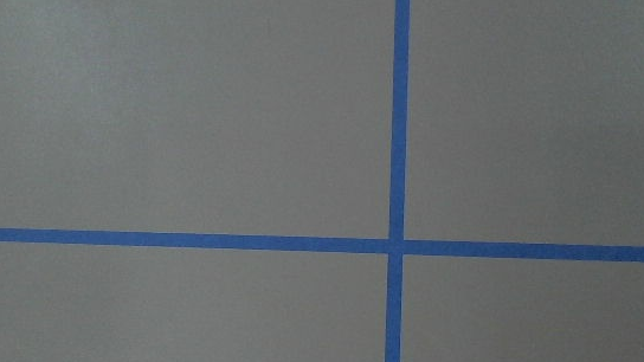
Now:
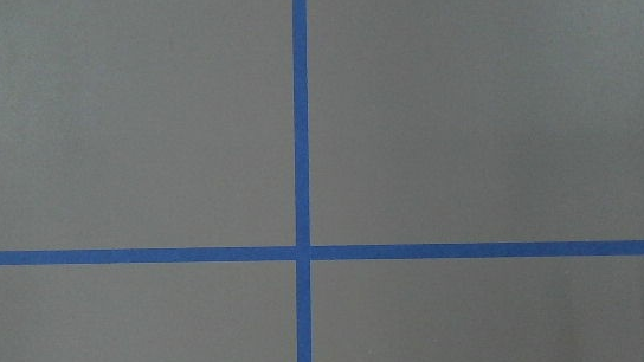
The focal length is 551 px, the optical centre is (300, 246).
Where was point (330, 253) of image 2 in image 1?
[425, 248]
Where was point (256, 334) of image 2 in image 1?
[344, 326]
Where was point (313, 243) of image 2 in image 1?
[406, 236]
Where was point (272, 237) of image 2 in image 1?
[365, 229]
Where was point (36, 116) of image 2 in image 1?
[134, 99]
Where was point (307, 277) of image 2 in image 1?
[399, 272]
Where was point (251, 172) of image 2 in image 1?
[346, 161]
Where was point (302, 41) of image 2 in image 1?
[404, 28]
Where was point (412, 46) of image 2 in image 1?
[521, 35]
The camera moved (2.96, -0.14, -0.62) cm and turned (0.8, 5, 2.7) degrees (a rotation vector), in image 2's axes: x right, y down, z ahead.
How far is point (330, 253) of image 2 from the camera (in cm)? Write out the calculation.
In image 1: (425, 248)
Lens distortion: small
Without the rotation = (425, 248) rotated by (-0.8, -5, -2.7) degrees = (375, 251)
Disparity in x = 375 - 330 = 45 px
Pixels from centre = 375 - 300 = 75 px
Depth = (focal length * move right - pixels from centre * move ahead) / disparity = (551 * 2.96 - 75 * (-0.62)) / 45 = (1630.96 - (-46.5)) / 45 = 1677.46 / 45 = 37.3 cm
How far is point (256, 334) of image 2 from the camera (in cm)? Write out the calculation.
In image 1: (344, 326)
Lens distortion: small
Without the rotation = (344, 326) rotated by (-0.8, -5, -2.7) degrees = (300, 333)
Disparity in x = 300 - 256 = 44 px
Pixels from centre = 300 - 300 = 0 px
Depth = (focal length * move right - pixels from centre * move ahead) / disparity = (551 * 2.96 - 0 * (-0.62)) / 44 = (1630.96 - 0) / 44 = 1630.96 / 44 = 37.1 cm
